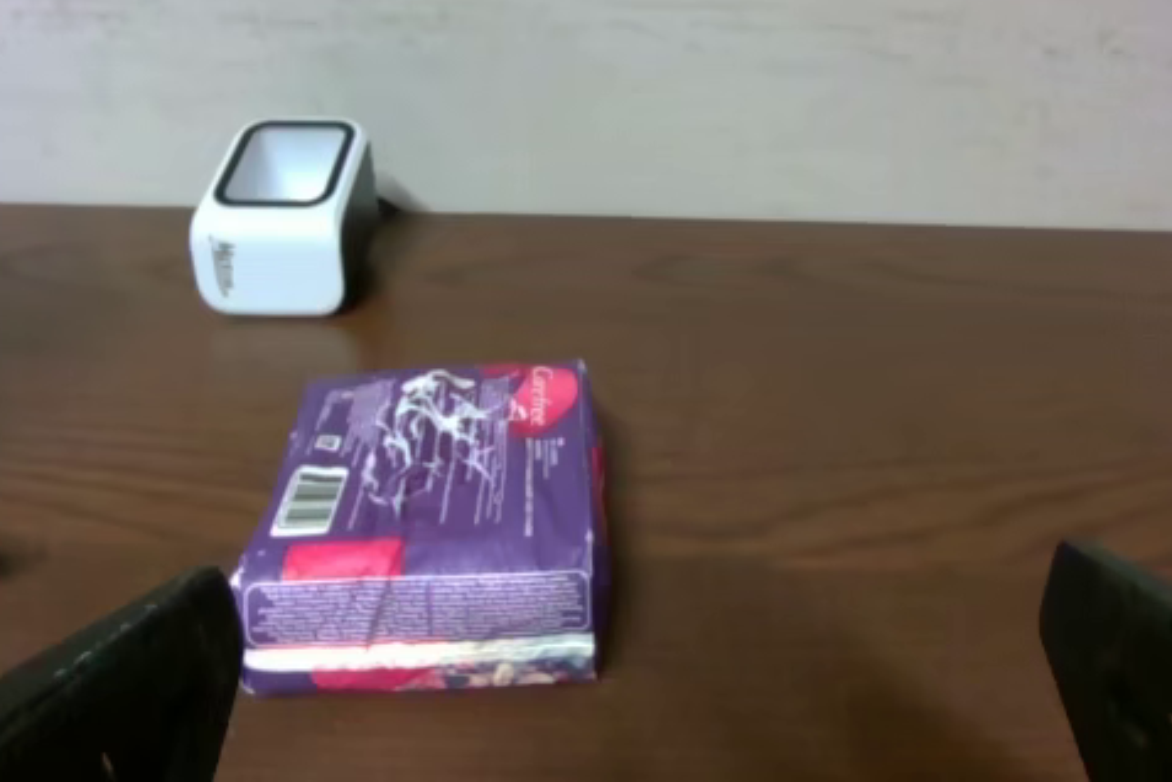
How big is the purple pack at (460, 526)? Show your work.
Actual size: about 11.0 cm
Endpoints: (257, 534), (603, 521)
Size in the image = sqrt((603 - 257)^2 + (534 - 521)^2) = 346 px
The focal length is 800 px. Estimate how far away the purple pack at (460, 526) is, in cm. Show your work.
Depth = focal length * actual size / size in the image = 800 * 11.0 / 346 = 25.4 cm
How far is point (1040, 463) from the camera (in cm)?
36.8
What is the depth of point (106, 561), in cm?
31.5
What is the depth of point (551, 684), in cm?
27.1
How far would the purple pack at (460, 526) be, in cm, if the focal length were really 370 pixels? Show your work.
Depth = focal length * actual size / size in the image = 370 * 11.0 / 346 = 11.8 cm
